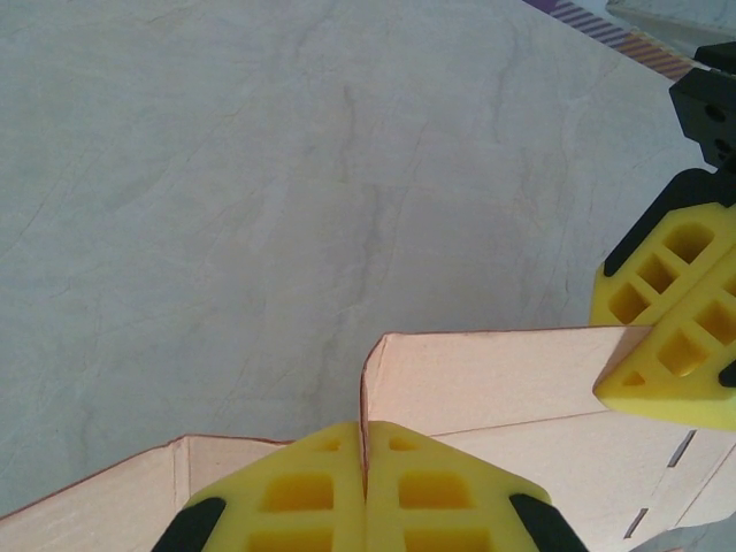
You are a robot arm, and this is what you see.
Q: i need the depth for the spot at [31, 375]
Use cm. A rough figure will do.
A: 22
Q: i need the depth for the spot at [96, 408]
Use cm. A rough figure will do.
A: 22
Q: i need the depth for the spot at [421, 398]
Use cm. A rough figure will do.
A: 12
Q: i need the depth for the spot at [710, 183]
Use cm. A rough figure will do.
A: 12
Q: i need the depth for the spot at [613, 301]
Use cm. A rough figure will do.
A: 14
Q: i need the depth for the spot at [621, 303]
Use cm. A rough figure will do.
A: 14
